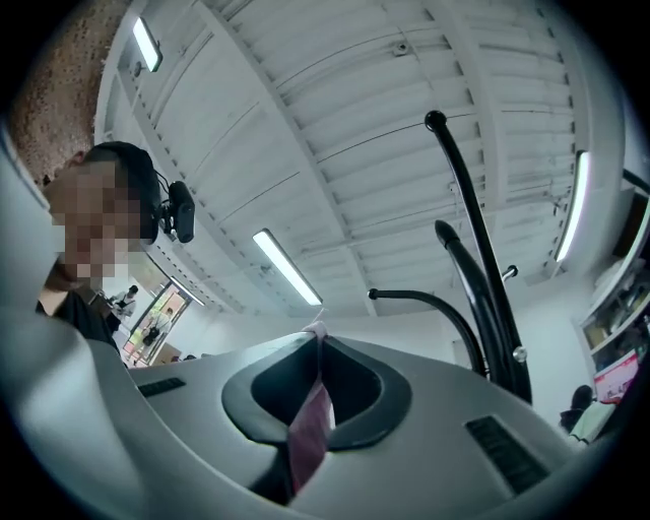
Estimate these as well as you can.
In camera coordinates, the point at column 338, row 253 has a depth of 5.9ft.
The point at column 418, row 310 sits 6.2ft from the camera.
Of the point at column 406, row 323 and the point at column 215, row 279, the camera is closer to the point at column 406, row 323.
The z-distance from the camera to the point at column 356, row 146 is 3.4ft.
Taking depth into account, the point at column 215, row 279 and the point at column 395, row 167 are 12.5ft apart.
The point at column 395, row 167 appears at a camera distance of 3.5ft.
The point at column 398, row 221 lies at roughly 4.5ft from the camera.
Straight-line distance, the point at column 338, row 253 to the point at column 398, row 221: 2.5ft.
